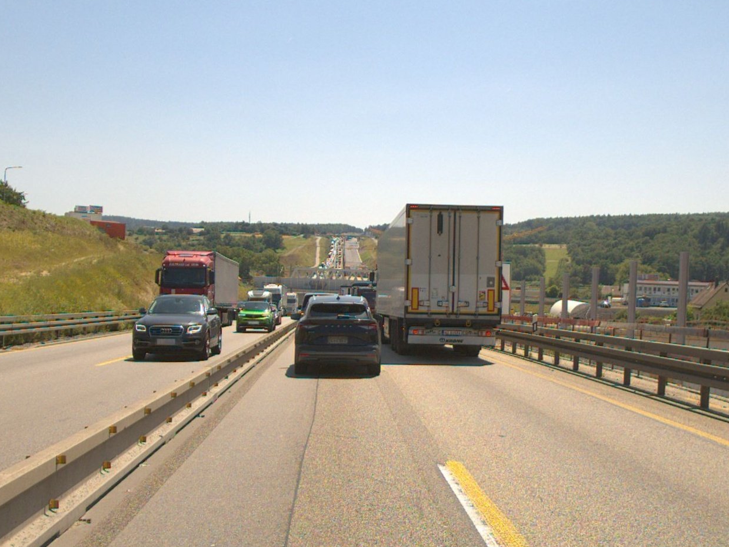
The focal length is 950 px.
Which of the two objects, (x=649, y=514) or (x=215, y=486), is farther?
(x=215, y=486)

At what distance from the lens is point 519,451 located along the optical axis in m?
9.91

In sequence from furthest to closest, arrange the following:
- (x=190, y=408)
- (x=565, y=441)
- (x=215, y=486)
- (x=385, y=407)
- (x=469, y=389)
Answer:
(x=469, y=389)
(x=385, y=407)
(x=190, y=408)
(x=565, y=441)
(x=215, y=486)

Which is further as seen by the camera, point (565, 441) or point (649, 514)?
point (565, 441)

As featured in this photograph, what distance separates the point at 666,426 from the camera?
12278mm

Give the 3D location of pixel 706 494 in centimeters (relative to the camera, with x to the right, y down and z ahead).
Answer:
(276, 170, 767)

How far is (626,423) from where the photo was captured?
41.0ft

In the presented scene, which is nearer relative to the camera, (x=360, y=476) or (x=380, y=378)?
(x=360, y=476)

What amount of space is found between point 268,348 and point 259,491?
1939 centimetres

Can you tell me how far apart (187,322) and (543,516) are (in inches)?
723

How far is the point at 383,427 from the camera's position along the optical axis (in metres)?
11.6

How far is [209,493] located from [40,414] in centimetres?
586

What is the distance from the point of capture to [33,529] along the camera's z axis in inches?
222

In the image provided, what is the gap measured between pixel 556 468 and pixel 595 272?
104 ft

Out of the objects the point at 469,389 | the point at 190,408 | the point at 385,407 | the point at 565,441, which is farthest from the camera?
the point at 469,389

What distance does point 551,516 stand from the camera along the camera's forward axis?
271 inches

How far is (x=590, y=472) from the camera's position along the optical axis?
8.62m

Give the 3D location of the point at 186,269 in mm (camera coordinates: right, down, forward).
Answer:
(-9429, -217, 50135)

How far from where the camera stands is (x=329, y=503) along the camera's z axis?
23.5 ft

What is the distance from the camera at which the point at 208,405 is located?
13457 millimetres

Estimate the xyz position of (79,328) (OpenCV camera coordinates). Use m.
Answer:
(-11.78, 2.16, 39.13)

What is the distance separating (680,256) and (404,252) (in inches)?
375

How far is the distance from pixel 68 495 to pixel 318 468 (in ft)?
8.61
